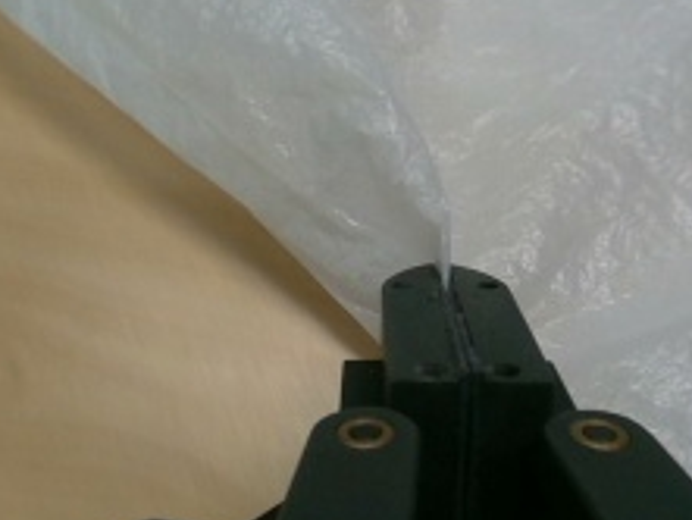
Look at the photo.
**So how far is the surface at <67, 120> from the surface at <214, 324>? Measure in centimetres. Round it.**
About 6 centimetres

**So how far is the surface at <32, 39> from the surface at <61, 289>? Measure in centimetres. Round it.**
About 7 centimetres

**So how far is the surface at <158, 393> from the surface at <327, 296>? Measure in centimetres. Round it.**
About 3 centimetres

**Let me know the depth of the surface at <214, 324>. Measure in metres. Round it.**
About 0.12 metres

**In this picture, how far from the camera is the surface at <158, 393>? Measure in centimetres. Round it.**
About 12 centimetres

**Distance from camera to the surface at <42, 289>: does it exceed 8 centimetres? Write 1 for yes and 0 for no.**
1

